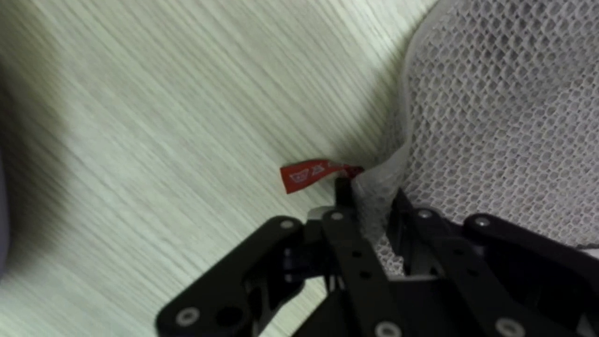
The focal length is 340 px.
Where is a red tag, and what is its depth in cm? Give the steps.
Pixel: (302, 173)
Edges: (282, 180), (348, 165)
Apparent size = √((348 − 282)² + (180 − 165)²) = 68 px
Physical size ≈ 3.3 cm
Depth = focal length × physical size / apparent size = 340 × 3.3 / 68 = 16.5 cm
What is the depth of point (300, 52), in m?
0.150
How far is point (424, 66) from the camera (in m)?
0.155
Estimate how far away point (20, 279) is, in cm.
17.3
